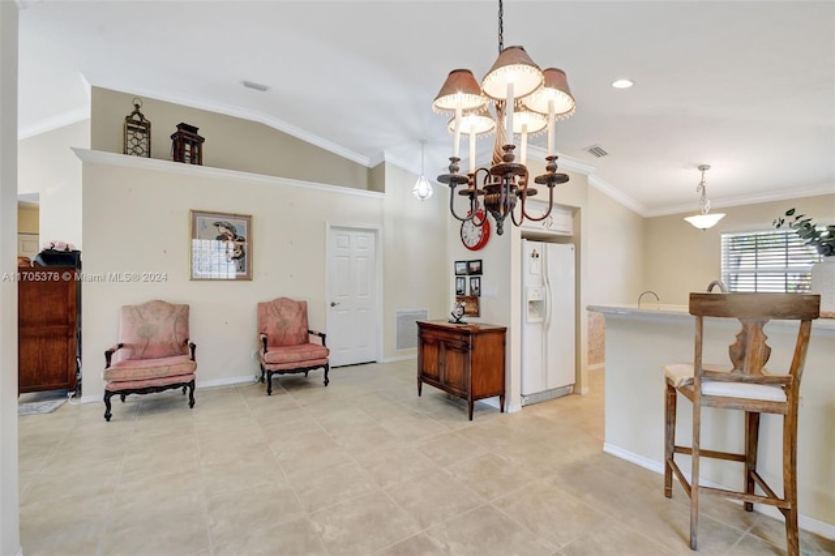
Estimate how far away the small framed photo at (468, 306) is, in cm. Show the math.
Edge pixels: (455, 301), (480, 301)
Real span ≈ 27.1 cm
Span in pixels = 480 - 455 = 25 px
Focal length ≈ 370 px
Depth = focal length · real span / span in pixels = 370 · 27.1 / 25 = 401.1 cm
